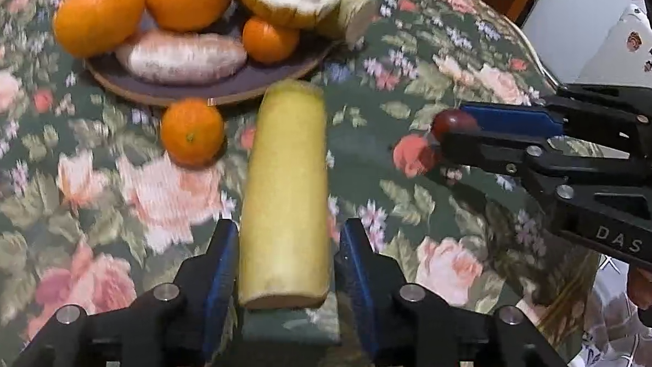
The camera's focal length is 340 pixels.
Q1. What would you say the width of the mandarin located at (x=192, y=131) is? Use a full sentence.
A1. Side to side, the width of the mandarin located at (x=192, y=131) is about 3.4 centimetres.

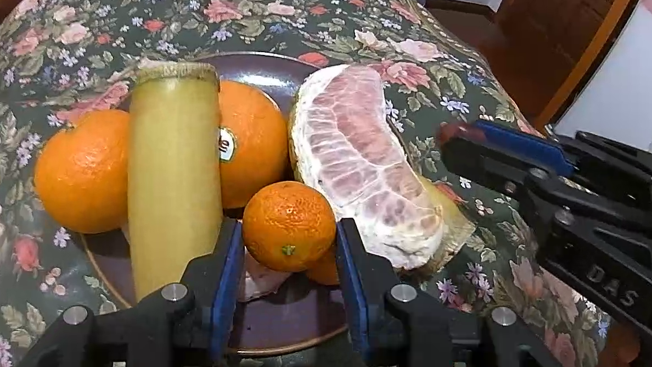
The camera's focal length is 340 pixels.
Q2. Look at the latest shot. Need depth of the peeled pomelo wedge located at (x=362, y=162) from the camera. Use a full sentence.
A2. The camera depth at the peeled pomelo wedge located at (x=362, y=162) is 14.0 centimetres.

